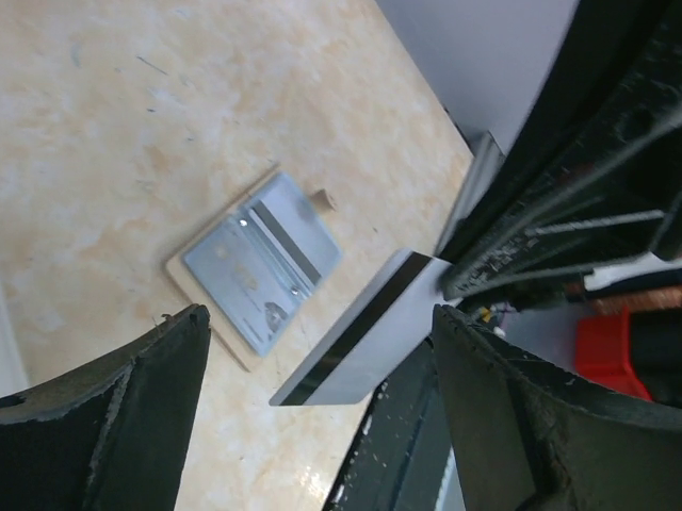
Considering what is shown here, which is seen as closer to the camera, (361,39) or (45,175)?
(45,175)

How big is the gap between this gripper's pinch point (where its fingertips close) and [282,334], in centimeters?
23.2

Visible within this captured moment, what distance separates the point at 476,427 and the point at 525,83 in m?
0.688

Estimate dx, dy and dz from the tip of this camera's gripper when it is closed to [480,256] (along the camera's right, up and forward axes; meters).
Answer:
(0.055, 0.019, 0.012)

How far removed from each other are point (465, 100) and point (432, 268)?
25.29 inches

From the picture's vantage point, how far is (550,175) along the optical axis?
14.9 centimetres

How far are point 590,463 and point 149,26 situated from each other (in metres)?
0.400

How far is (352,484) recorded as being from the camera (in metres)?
0.380

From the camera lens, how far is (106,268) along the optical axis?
0.285 meters

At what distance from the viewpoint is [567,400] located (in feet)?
0.249

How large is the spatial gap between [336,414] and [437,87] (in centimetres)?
54.6

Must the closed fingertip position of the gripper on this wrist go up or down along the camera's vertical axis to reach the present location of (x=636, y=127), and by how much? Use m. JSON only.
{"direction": "up", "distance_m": 0.056}

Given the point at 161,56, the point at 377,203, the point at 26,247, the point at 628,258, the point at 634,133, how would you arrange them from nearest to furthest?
the point at 634,133 → the point at 628,258 → the point at 26,247 → the point at 161,56 → the point at 377,203

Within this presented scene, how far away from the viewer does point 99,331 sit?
0.896ft

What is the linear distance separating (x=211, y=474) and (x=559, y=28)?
0.660 meters

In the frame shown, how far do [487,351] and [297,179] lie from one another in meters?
0.345

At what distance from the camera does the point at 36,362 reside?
24.6 cm

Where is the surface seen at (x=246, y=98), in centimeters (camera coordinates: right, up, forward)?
(-8.5, 14.1, 40.7)

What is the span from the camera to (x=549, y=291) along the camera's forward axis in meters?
0.456

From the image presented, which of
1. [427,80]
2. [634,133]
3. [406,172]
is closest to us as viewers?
[634,133]

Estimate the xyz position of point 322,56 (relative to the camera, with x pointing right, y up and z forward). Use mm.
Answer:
(-21, 218, 502)

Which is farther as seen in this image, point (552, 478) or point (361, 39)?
point (361, 39)

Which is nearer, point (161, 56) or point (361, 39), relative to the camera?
point (161, 56)

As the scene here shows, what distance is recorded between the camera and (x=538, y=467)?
7.8 cm

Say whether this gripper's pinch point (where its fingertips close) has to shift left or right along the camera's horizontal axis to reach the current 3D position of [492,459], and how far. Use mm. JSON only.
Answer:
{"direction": "right", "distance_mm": 39}

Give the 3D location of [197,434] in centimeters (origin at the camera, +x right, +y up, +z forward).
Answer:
(-9.6, -12.0, 30.1)

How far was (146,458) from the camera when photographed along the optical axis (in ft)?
0.306
